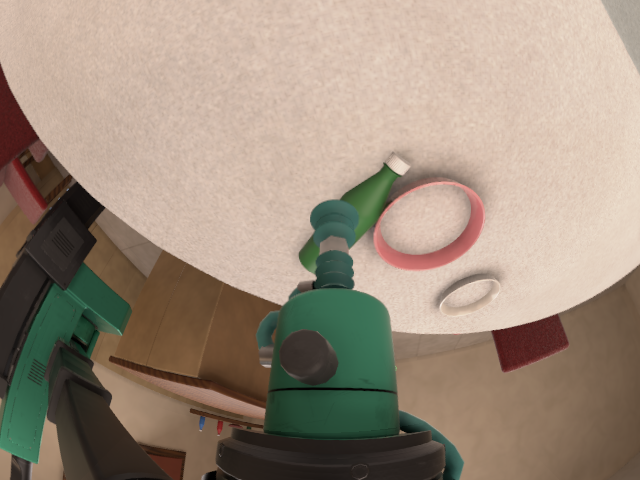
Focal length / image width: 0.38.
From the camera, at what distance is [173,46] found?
174 millimetres

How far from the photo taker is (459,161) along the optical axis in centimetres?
26.6

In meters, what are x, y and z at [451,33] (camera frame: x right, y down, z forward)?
(0.133, -0.208, 0.160)

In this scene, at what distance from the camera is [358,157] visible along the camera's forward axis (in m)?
0.28

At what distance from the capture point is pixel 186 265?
49.72 inches

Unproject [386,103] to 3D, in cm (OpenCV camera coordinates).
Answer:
(7.1, -14.5, 22.6)

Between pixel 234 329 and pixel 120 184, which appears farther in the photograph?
pixel 234 329

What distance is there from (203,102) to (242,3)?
12.0 centimetres

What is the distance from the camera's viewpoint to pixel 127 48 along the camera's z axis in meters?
0.16

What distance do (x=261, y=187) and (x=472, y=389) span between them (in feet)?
12.54

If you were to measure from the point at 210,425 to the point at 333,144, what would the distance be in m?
3.44

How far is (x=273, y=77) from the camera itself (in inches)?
8.31

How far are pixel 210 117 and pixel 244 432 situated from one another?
29.3 cm

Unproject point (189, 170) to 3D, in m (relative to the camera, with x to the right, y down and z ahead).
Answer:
(-0.177, -0.094, 0.291)

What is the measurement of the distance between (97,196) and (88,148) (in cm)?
9.9

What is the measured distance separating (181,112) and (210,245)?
0.754ft

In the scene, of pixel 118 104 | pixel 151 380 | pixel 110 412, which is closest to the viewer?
pixel 110 412

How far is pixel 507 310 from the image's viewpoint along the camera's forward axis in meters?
0.55

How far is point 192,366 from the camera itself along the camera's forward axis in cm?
79.2

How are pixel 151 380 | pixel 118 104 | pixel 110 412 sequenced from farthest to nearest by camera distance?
pixel 151 380, pixel 118 104, pixel 110 412

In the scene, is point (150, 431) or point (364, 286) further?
point (150, 431)

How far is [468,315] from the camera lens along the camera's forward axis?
55.2 centimetres

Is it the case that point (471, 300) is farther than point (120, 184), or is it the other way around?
point (471, 300)
